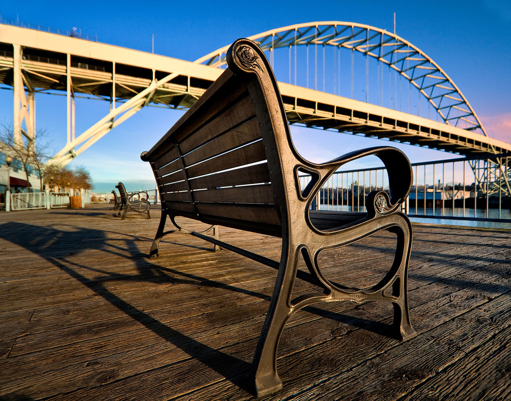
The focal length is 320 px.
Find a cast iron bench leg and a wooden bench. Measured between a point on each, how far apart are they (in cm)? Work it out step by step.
Cast iron bench leg: at (274, 329), depth ≈ 78.0 cm
Wooden bench: at (271, 197), depth ≈ 85.3 cm
Difference across the image ≈ 32.4 cm
Depth difference = 85.3 - 78.0 = 7.3 cm
Total distance = √(difference across the image² + depth difference²) = √(32.4² + 7.3²) = 33.2 cm
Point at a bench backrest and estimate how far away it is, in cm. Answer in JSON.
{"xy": [219, 161], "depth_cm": 108.4}
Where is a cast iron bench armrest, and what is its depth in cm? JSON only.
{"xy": [389, 163], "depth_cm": 98.9}
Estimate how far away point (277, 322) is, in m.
0.782
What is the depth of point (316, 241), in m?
0.828
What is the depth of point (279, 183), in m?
0.783
